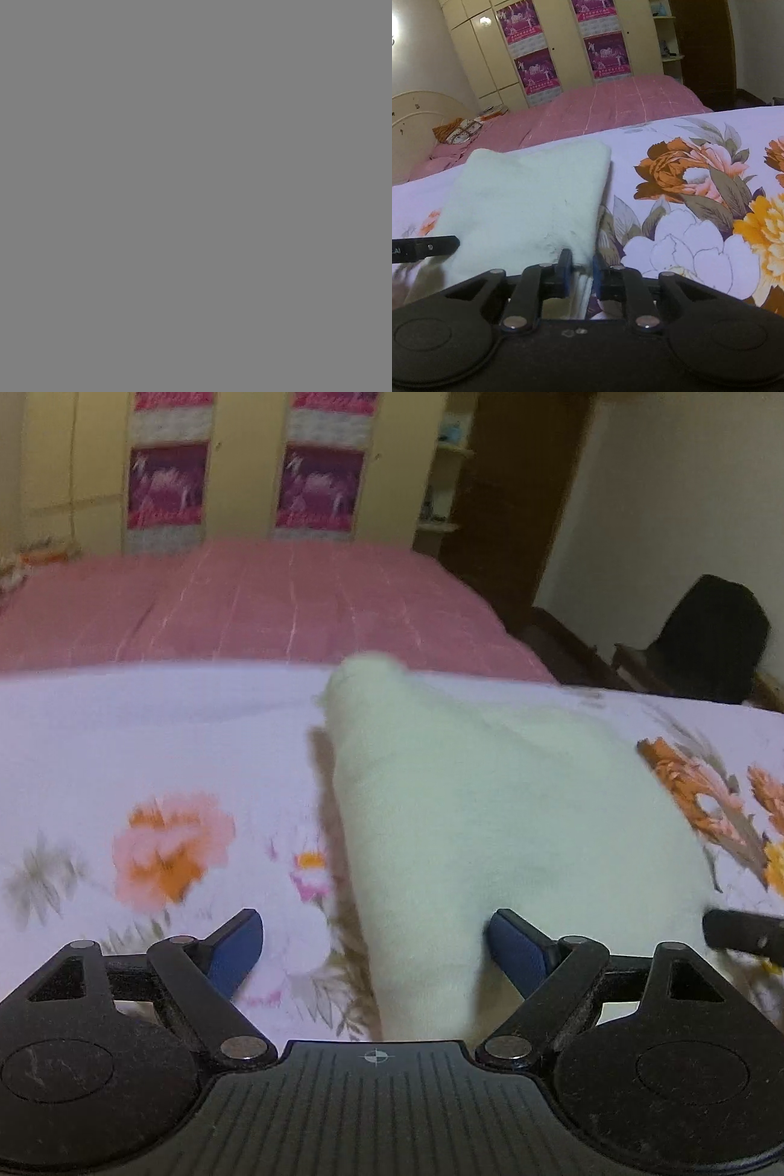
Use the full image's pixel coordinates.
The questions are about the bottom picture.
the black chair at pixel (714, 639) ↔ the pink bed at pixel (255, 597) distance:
1.95 metres.
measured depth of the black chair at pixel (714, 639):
1.64 metres.
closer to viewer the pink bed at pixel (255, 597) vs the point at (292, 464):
The pink bed at pixel (255, 597).
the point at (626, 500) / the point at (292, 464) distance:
2.00 metres.
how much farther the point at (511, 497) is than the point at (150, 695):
2.19 metres.
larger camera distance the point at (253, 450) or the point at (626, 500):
The point at (626, 500).
